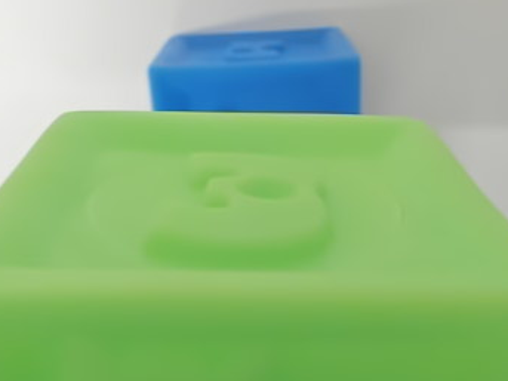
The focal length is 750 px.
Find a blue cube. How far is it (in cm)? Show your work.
Pixel: (286, 70)
Edges: (150, 70), (359, 70)
Span in the image = 359 − 150 = 209 px
Real span ≈ 5.3 cm
Distance from the camera = focal length × real span ÷ span in the image = 750 × 5.3 ÷ 209 = 19.0 cm
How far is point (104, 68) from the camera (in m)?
0.241
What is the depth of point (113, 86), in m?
0.243
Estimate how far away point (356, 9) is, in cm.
23.6
